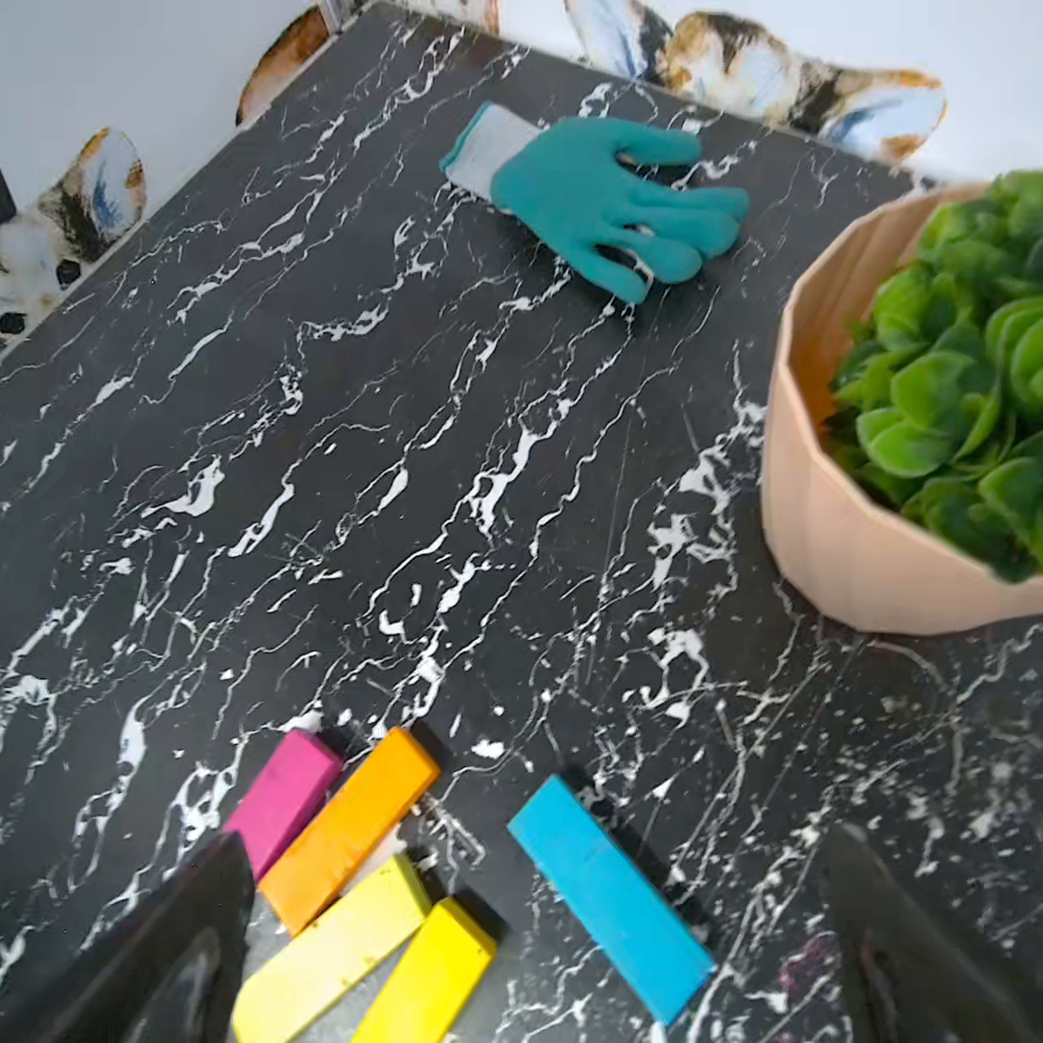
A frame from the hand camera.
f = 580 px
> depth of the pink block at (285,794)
About 27.2 centimetres.
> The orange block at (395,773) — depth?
About 26.7 centimetres.
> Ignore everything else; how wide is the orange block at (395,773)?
About 2.8 centimetres.
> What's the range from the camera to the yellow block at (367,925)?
About 24.7 centimetres.
